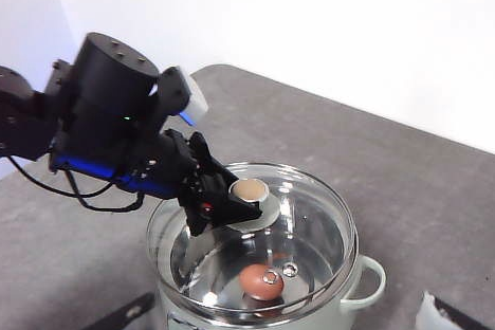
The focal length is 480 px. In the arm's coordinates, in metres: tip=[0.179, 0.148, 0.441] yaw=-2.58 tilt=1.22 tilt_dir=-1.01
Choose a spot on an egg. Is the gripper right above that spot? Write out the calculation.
Egg: pixel (262, 280)
Going straight down, the gripper lands: below the picture
Error right in the picture ≈ -0.027 m
Error up in the picture ≈ 0.297 m
Picture right, in the arm's axes = (cos(yaw), sin(yaw)) = (cos(-2.58), sin(-2.58)) = (-0.846, -0.533)
Picture up, in the arm's axes = (-sin(yaw), cos(yaw)) = (0.533, -0.846)
Move = error right × picture right + error up × picture up = -0.027 × (-0.846, -0.533) + 0.297 × (0.533, -0.846) = (0.181, -0.237) m
Target = tip + move = (0.179, 0.148) + (0.181, -0.237) = (0.360, -0.089) m
Distance to move = √(0.181² + (-0.237)²) = 0.298 m
Lined up (within 0.02 m)? 0.298 ≥ 0.02, so no
